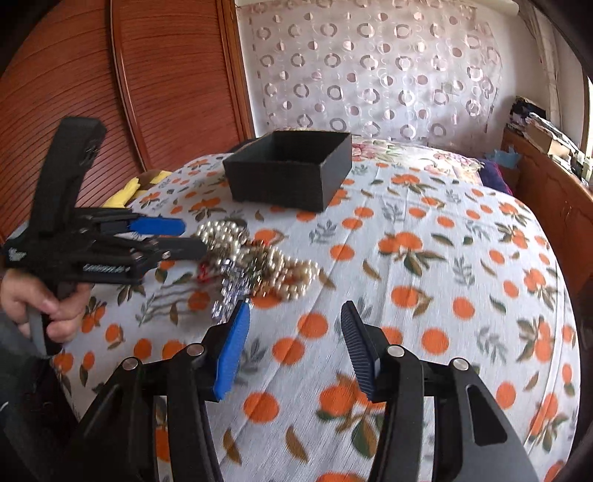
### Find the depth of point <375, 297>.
159 mm

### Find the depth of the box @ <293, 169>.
216 mm

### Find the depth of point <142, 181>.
540 mm

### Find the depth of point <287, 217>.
246 mm

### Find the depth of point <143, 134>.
700 mm

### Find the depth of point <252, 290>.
175 mm

